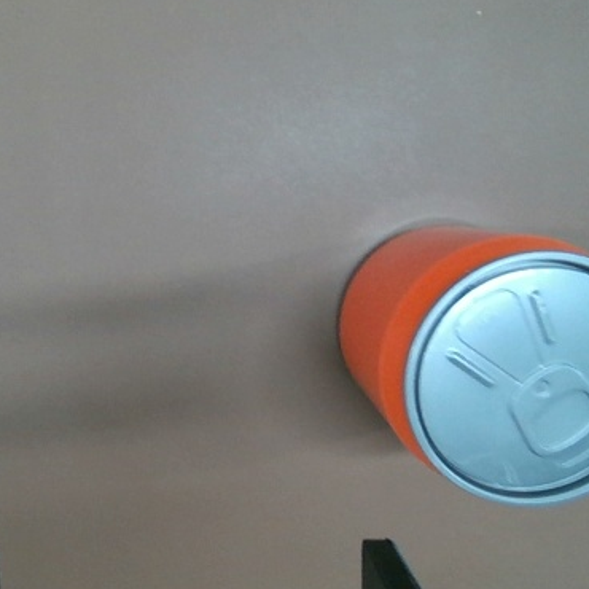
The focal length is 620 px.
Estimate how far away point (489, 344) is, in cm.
37.8
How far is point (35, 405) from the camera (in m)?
0.61
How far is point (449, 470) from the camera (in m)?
0.39
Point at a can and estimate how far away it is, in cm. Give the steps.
Pixel: (510, 355)
Edges: (436, 468), (569, 243)
Size in the image = √((569 - 436)² + (468 - 243)²) = 261 px
Actual size ≈ 16.1 cm
Depth = focal length · actual size / size in the image = 620 · 16.1 / 261 = 38.2 cm
